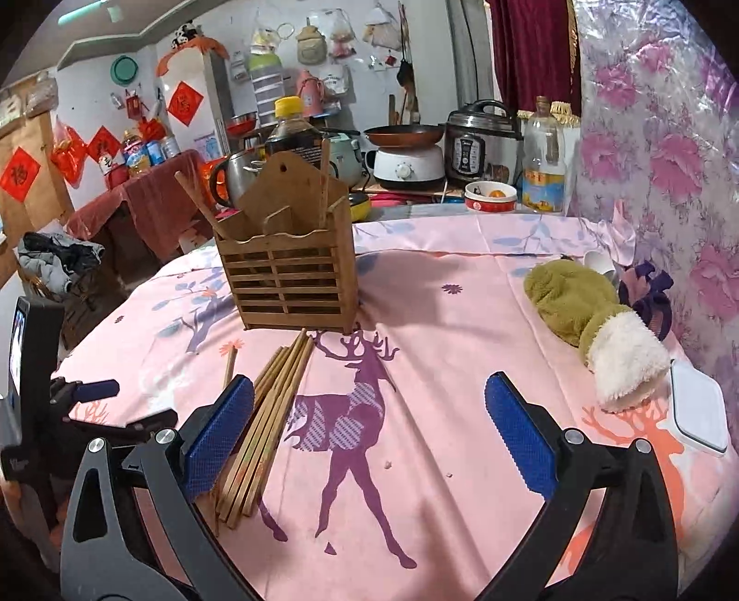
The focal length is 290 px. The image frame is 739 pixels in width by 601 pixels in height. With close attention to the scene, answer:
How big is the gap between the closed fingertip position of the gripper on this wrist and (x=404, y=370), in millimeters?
128

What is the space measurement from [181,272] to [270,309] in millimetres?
382

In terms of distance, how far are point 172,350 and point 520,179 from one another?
3.189ft

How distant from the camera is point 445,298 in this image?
1.108ft

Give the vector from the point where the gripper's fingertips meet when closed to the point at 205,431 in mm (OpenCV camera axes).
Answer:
(-52, 6, -59)

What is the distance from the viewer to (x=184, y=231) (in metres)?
1.698

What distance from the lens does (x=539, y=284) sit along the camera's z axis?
0.261 metres

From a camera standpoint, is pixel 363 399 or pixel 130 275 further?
pixel 130 275

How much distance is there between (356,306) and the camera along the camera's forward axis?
1.117ft

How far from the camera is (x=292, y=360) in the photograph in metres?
0.275

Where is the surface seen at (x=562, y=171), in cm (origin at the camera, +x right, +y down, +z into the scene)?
(43.7, -28.1, 49.0)

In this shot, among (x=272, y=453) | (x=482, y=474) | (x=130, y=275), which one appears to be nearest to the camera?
(x=482, y=474)

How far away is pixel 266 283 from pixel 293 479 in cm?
20.8

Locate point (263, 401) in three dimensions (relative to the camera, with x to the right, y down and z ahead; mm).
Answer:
(-98, 97, 236)

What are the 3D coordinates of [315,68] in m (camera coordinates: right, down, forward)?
(-0.439, -1.832, 1.724)

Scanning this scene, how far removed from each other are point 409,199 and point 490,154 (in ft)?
0.938

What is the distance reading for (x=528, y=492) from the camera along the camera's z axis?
137mm

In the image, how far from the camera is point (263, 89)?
159.1cm

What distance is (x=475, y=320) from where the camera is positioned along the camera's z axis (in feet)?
0.975

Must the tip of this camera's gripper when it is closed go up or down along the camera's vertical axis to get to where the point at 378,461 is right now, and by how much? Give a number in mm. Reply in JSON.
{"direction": "down", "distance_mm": 83}

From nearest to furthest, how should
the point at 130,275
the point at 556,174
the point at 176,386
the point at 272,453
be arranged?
1. the point at 272,453
2. the point at 176,386
3. the point at 556,174
4. the point at 130,275

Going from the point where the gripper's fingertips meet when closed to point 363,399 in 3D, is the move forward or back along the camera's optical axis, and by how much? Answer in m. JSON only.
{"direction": "forward", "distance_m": 0.102}

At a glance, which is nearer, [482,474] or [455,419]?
[482,474]

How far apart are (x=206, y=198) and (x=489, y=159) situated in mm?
1979

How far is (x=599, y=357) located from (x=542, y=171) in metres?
0.488

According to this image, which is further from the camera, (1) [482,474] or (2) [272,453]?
(2) [272,453]

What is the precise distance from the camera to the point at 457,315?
30.9cm
